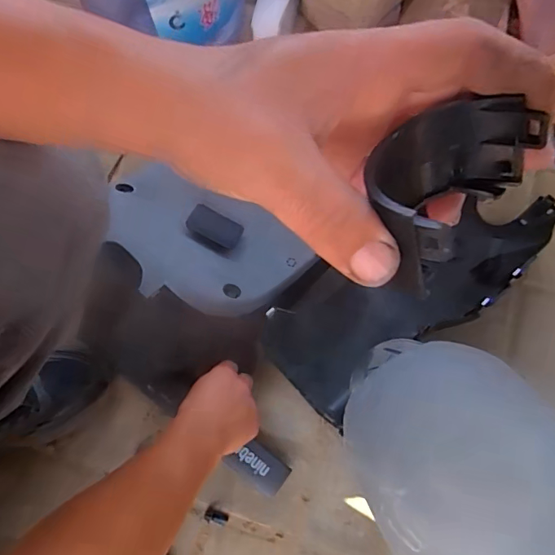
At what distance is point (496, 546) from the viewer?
240mm

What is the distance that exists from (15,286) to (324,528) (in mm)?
436

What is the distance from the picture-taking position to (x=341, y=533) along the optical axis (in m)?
0.54

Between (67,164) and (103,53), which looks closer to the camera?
(103,53)

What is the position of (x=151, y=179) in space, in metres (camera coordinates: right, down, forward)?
(-0.156, -0.120, 0.608)

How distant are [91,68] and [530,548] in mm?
291

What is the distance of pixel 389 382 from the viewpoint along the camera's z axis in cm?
32.4

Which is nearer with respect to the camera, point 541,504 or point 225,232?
point 541,504

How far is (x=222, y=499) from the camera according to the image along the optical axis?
0.56 m

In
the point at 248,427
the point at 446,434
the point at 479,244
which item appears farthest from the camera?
the point at 479,244

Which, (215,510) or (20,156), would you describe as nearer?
(20,156)

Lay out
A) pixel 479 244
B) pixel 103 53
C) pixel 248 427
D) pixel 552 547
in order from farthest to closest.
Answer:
pixel 479 244
pixel 248 427
pixel 552 547
pixel 103 53

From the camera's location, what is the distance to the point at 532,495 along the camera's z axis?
9.46 inches

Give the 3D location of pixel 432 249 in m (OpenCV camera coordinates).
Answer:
(0.047, -0.008, 0.152)

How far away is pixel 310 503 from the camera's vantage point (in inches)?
21.92

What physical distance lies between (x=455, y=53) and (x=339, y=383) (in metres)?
0.47

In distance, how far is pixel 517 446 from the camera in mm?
253

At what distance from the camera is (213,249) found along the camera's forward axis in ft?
1.89

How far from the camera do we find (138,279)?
1.687 ft

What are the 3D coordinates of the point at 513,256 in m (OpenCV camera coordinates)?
(0.302, -0.026, 0.639)

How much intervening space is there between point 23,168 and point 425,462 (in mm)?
267

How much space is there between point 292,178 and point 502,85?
0.268 feet

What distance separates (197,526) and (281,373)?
7.88 inches
